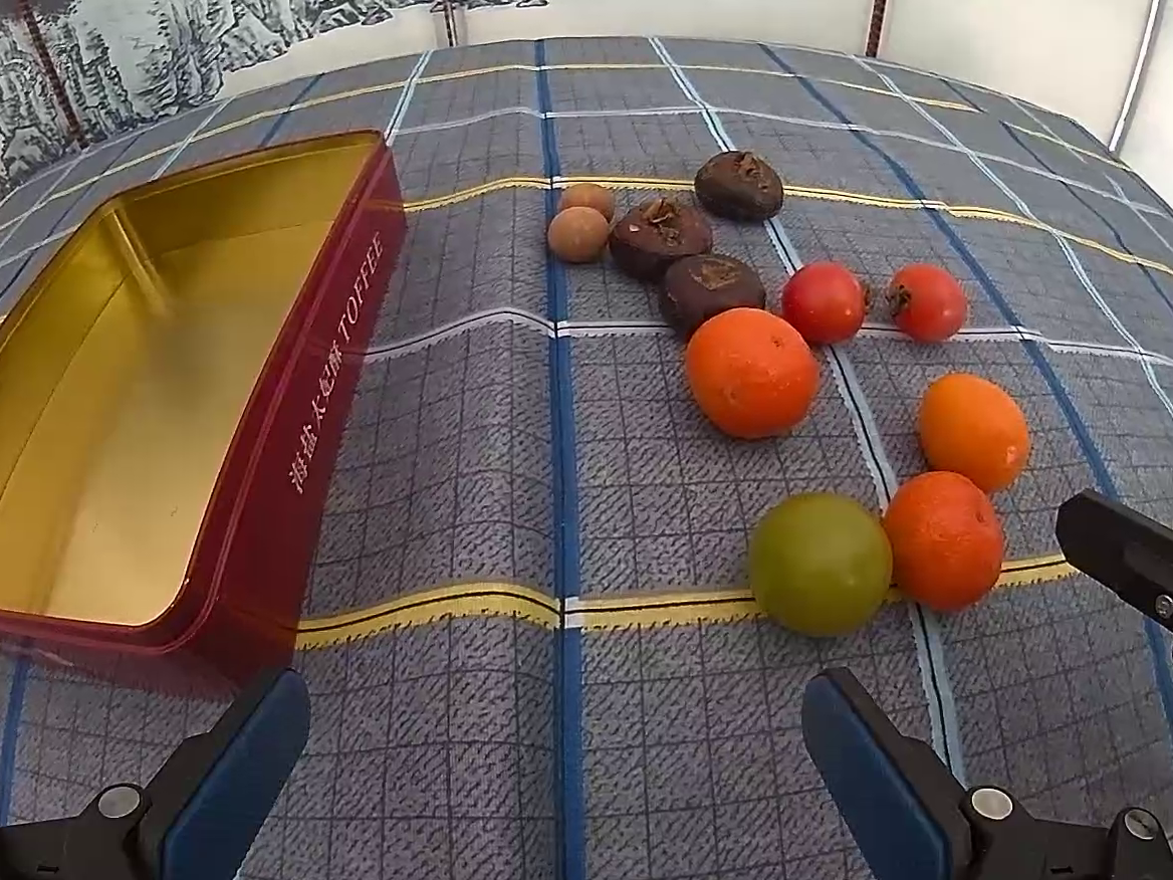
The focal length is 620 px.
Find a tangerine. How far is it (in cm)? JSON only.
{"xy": [940, 522], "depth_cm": 13.7}
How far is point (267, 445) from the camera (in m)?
0.147
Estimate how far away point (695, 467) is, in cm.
18.6
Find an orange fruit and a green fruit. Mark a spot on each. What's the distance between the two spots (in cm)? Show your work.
Orange fruit: at (750, 368), depth: about 16.7 cm
Green fruit: at (816, 555), depth: about 13.3 cm
Gap across the image: about 5.0 cm
Depth gap = 16.7 - 13.3 = 3.4 cm
Distance = sqrt(gap across the image^2 + depth gap^2) = sqrt(5.0^2 + 3.4^2) = 6.0 cm
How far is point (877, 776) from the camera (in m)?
0.075
